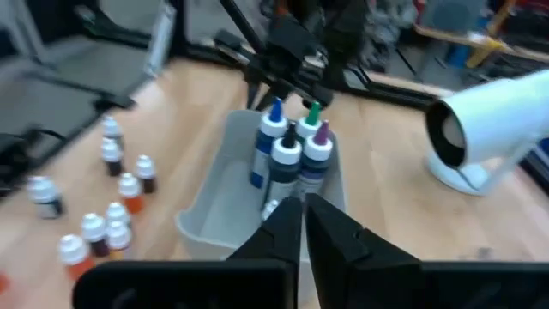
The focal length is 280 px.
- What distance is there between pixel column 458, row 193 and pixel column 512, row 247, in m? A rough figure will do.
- 0.09 meters
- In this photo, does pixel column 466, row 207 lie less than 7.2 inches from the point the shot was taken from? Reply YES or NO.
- NO
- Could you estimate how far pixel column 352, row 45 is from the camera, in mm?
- 571 millimeters
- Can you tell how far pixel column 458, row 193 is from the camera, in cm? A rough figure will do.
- 42 centimeters
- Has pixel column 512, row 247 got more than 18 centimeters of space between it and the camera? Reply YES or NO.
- YES
